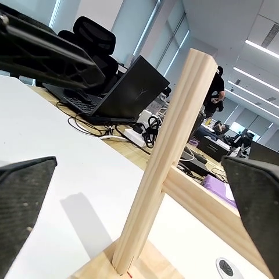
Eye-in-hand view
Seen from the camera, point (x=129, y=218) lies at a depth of 17.0 centimeters.
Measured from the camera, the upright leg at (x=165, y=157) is 15.3 centimeters away.
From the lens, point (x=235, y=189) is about 8.0 centimeters away.
